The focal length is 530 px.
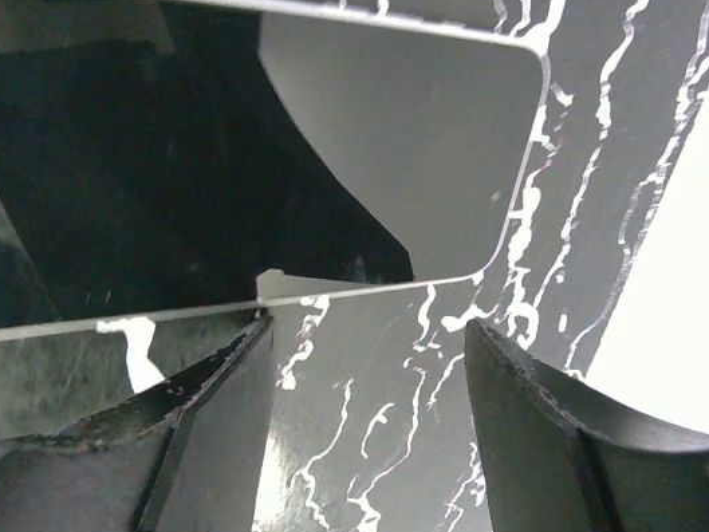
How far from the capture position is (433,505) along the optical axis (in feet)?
0.84

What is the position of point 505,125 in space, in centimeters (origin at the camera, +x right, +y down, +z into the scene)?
(4.6, -4.2, 15.6)

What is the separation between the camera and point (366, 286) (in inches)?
6.40

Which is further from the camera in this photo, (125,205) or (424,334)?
(424,334)

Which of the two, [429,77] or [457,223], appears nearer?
[429,77]

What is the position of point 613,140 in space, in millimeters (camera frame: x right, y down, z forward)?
(92, -45, 182)

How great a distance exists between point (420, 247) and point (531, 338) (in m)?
0.09

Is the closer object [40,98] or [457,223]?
[40,98]

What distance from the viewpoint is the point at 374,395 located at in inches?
7.53

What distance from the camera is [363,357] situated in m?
0.18

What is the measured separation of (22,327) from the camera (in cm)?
12.0

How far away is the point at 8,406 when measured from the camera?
0.13m

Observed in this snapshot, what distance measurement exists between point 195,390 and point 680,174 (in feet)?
0.70

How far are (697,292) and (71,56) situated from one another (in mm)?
294

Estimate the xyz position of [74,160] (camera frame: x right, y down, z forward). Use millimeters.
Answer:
(-57, -22, 108)

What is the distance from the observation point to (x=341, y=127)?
13.1 centimetres

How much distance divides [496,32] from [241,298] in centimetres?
9.9

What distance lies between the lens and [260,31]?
11.1 centimetres

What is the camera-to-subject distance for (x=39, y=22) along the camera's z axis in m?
0.09

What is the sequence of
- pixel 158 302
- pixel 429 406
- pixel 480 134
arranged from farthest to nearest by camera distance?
pixel 429 406
pixel 480 134
pixel 158 302

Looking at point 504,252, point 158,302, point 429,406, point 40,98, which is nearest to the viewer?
point 40,98

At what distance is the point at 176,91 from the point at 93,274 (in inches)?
1.80

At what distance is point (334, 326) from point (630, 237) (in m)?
0.14
